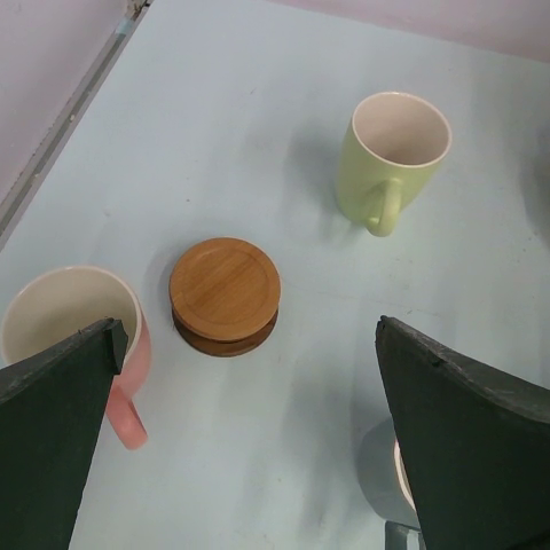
Which way would a fan aimed from the yellow-green mug near (x=397, y=146) at the pink mug near (x=68, y=298) push the air, left or right as seen by the camera?
1: right
2: left

2

Suppose the picture is mirrored top-to-bottom. Is the yellow-green mug near (x=397, y=146) then to the right or left of the pink mug near (x=68, y=298)?
1: right
2: left

1

